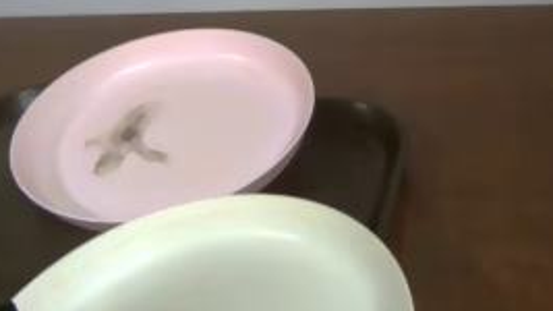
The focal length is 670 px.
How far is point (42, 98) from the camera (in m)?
0.449
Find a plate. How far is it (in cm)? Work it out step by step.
Pixel: (164, 127)
Edges: (11, 162), (310, 85)
Size in the image = √((310 - 11)² + (162 - 85)²) = 309 px
Real size ≈ 18.9 cm
Distance from the camera = focal length × real size / size in the image = 670 × 18.9 / 309 = 41.0 cm
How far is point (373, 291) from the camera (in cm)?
29.2
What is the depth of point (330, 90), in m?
0.498
